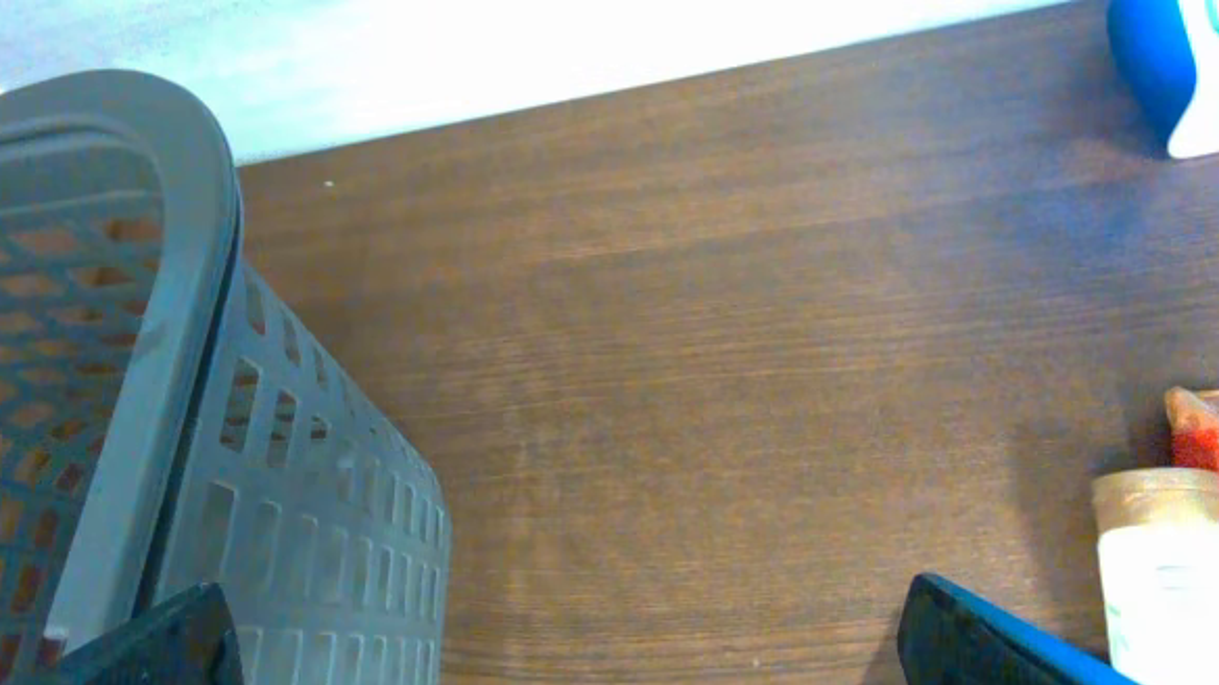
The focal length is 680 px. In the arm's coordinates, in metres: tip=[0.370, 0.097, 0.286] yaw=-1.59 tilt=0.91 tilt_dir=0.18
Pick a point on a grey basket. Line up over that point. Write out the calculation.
Grey basket: pixel (99, 331)
Spot straight below the gripper: (704, 668)
Gap right in the image ≈ -0.270 m
Gap up in the image ≈ 0.146 m
Image right, in the arm's axes = (cos(yaw), sin(yaw)) = (cos(-1.59), sin(-1.59)) = (-0.019, -1.000)
Image up, in the arm's axes = (-sin(yaw), cos(yaw)) = (1.000, -0.019)
Move = gap right × image right + gap up × image up = -0.270 × (-0.019, -1.000) + 0.146 × (1.000, -0.019) = (0.151, 0.267) m
Goal = tip + move = (0.370, 0.097) + (0.151, 0.267) = (0.521, 0.364) m
Length of the move = √(0.151² + 0.267²) = 0.307 m
Already lined up (within 0.02 m)? 0.307 ≥ 0.02, so no
